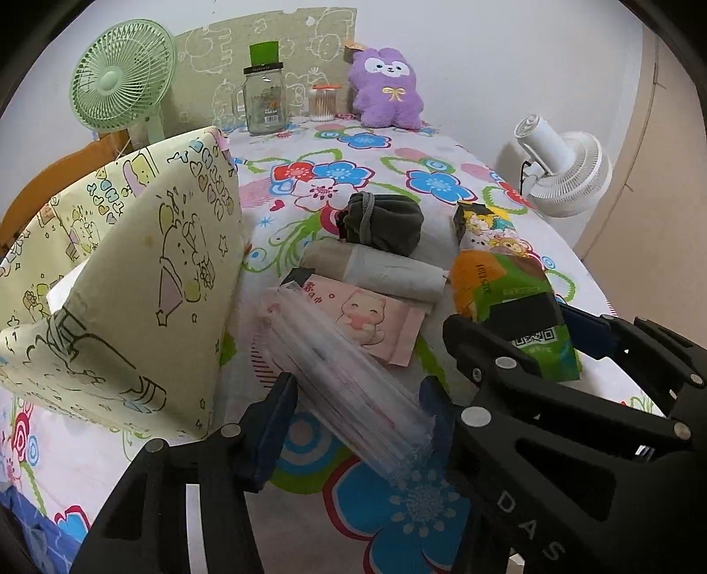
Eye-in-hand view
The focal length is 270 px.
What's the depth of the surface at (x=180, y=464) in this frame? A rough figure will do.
2 in.
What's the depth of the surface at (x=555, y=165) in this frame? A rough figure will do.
19 in.
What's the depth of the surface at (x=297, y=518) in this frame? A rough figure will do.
4 in.
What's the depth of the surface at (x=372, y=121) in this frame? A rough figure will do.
16 in.
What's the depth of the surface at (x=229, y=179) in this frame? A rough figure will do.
6 in.
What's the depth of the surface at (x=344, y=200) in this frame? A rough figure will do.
10 in.
